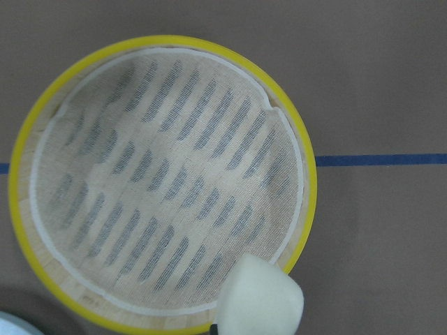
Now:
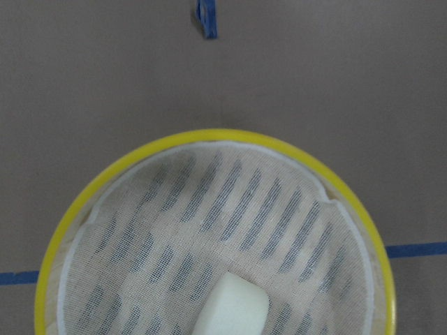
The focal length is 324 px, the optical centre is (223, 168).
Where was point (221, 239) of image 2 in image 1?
[178, 138]
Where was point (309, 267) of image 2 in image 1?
[252, 166]
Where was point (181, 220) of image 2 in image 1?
[142, 120]
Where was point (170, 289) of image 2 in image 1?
[131, 179]
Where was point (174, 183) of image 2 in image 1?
[136, 86]
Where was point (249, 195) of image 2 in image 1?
[204, 101]
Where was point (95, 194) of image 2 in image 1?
[62, 86]
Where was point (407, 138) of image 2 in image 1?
[352, 60]
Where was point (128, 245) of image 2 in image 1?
[95, 139]
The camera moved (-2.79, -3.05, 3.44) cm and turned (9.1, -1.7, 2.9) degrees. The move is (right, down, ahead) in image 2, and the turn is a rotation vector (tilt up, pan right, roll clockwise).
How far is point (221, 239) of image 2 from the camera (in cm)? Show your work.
Match in image 1: (178, 138)
Lens distortion: small
With the camera's turn undone = (178, 138) rotated by (-9.1, 1.7, -2.9) degrees = (188, 192)
Disparity in y = 192 − 239 = -47 px
Pixels from centre = 192 − 168 = 24 px
Depth = (focal length × move down − pixels from centre × move ahead) / disparity = (324 × (-3.05) − 24 × 3.44) / (-47) = (-988.2 − 82.56) / (-47) = -1070.76 / (-47) = 22.8 cm
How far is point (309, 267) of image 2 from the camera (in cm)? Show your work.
Match in image 1: (252, 166)
Lens distortion: small
With the camera's turn undone = (252, 166) rotated by (-9.1, 1.7, -2.9) degrees = (263, 216)
Disparity in y = 216 − 267 = -51 px
Pixels from centre = 216 − 168 = 48 px
Depth = (focal length × move down − pixels from centre × move ahead) / disparity = (324 × (-3.05) − 48 × 3.44) / (-51) = (-988.2 − 165.12) / (-51) = -1153.32 / (-51) = 22.6 cm
